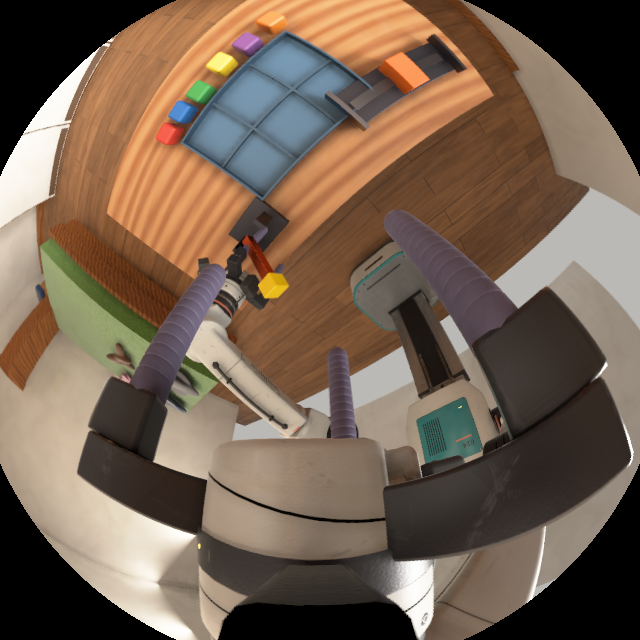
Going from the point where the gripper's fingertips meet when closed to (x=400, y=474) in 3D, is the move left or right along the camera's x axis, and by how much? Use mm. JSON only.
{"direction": "right", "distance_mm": 27}

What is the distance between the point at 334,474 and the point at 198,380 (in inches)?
68.54

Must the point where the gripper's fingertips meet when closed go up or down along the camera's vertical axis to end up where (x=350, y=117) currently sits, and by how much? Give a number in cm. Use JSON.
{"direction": "up", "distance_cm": 37.3}

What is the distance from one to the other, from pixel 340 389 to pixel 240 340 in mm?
1885

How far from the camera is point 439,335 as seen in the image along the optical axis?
94.2cm

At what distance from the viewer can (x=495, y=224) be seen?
108.7 centimetres

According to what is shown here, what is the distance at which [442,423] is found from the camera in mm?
538

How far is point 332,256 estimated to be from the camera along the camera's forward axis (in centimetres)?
134.1

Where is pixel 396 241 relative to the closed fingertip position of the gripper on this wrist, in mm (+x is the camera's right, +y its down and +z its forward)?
(39, -15, -50)

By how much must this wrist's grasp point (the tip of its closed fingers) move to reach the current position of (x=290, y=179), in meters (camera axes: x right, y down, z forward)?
(-0.062, -0.289, 0.255)

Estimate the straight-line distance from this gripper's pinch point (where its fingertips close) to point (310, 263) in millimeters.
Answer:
1286

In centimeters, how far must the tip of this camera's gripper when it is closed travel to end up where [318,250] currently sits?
124.8

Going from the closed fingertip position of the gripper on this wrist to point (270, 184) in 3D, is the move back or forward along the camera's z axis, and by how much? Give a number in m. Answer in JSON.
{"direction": "forward", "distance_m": 0.253}

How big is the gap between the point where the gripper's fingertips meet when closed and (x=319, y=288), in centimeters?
138.3

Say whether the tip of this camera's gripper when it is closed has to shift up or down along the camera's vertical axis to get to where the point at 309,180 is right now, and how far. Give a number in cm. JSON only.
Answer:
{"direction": "up", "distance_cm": 28.6}

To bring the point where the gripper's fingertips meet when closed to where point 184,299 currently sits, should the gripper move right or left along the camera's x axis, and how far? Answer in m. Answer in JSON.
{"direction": "left", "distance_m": 0.063}

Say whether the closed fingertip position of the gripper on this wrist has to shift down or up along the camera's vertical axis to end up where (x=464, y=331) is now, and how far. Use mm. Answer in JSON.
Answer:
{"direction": "down", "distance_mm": 25}

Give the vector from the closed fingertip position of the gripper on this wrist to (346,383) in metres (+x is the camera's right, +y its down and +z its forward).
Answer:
(0.023, 0.068, 0.009)

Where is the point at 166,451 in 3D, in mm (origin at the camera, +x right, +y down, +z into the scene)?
(-1788, 1532, 1663)

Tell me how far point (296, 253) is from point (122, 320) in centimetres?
135.0
